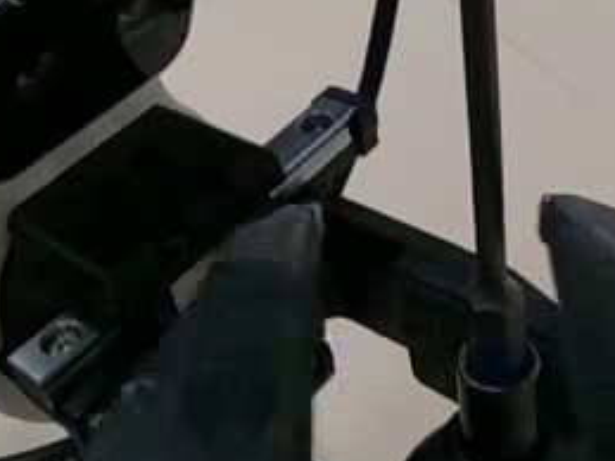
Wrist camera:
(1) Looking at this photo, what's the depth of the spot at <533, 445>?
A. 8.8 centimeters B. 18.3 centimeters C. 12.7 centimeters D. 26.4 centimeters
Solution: C
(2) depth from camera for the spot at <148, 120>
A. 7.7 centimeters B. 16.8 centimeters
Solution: B
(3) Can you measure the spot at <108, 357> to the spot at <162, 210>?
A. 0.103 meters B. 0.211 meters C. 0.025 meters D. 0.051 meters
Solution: C
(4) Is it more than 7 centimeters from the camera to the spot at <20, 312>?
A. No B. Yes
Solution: B
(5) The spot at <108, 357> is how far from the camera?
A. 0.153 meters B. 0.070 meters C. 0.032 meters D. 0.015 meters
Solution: A
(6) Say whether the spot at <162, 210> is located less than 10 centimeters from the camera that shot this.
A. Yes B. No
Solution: B
